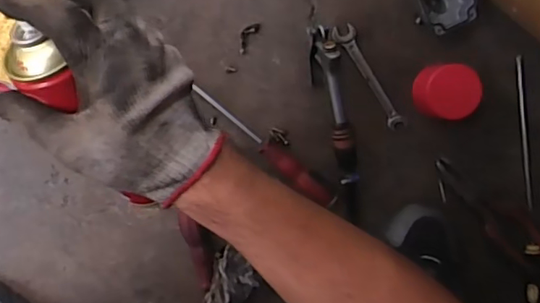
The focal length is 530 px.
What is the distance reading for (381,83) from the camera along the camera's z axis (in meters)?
0.673

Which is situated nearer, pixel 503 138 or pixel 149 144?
pixel 149 144

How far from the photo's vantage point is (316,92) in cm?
65.0

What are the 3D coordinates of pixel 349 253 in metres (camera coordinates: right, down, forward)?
(0.053, 0.068, 0.359)

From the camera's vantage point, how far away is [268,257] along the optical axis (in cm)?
35.2

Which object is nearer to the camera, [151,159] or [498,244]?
[151,159]

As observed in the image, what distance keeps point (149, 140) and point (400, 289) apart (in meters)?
0.192

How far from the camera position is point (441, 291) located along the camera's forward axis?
37.1 centimetres

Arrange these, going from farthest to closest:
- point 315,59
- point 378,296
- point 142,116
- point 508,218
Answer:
point 508,218
point 315,59
point 378,296
point 142,116

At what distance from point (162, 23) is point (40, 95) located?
33.8 centimetres

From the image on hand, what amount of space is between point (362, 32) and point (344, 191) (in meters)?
0.197

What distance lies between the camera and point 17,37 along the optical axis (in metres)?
0.315

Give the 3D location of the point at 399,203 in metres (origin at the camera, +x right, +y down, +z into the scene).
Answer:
(0.165, 0.067, 0.688)

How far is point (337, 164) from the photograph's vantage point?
64.5 cm

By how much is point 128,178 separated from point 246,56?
351 millimetres

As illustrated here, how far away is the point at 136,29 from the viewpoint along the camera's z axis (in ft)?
1.060

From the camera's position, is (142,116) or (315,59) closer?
(142,116)

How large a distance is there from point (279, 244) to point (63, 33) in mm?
183

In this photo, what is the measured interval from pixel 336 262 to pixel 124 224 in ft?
1.256

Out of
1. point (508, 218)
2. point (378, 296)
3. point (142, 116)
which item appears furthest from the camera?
point (508, 218)

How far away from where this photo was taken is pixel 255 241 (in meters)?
0.349

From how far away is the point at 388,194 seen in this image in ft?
2.257

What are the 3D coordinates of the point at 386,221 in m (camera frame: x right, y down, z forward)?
(0.149, 0.090, 0.687)
